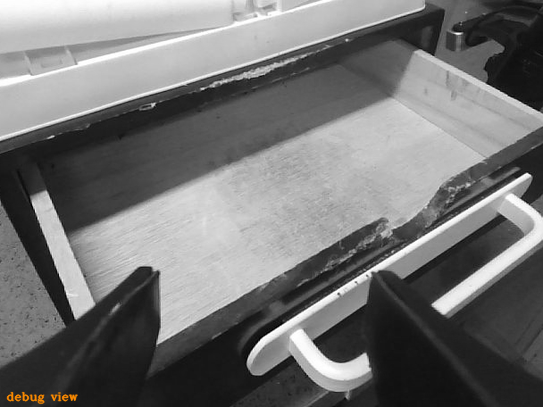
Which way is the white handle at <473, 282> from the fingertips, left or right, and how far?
105 mm to the right to line up with the white handle at <473, 282>.
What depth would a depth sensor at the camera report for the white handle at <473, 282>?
The camera is 220 mm from the white handle at <473, 282>.
